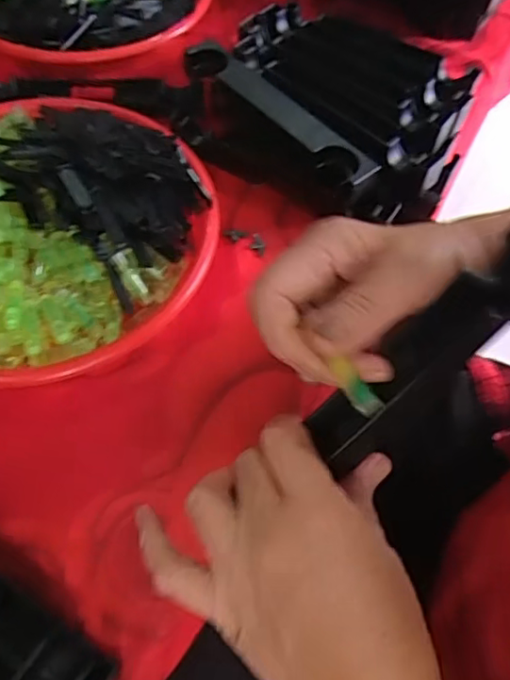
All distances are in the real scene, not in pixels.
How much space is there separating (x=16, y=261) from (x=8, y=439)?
118 mm

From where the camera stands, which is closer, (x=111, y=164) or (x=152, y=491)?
(x=152, y=491)

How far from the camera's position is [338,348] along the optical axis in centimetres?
25.2

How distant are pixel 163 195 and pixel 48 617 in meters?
0.273

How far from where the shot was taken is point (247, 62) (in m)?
0.486

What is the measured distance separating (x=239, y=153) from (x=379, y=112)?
114 mm

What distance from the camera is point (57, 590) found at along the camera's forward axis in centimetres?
32.6

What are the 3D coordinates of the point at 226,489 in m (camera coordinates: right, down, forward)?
(-0.013, 0.070, 0.281)

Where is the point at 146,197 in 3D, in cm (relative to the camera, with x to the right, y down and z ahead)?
(-7.6, -10.0, 41.2)

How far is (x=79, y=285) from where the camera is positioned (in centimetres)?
40.5

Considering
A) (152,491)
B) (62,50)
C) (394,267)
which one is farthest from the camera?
(62,50)

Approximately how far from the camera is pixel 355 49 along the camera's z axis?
1.672 ft

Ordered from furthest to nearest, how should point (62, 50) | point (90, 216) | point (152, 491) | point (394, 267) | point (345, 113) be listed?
point (62, 50) > point (345, 113) > point (90, 216) > point (152, 491) > point (394, 267)

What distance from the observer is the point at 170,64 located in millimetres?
544

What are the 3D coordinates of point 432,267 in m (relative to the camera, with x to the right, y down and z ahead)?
(0.079, -0.032, 0.265)

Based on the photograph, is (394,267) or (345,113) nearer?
(394,267)

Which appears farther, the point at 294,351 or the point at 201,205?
the point at 201,205

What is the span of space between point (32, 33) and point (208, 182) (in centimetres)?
23.5

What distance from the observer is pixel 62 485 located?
356mm

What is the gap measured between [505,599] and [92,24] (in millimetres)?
546

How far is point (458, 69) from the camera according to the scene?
0.587 metres

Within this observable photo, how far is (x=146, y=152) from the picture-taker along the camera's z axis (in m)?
0.430

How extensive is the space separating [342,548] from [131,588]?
14.8 centimetres
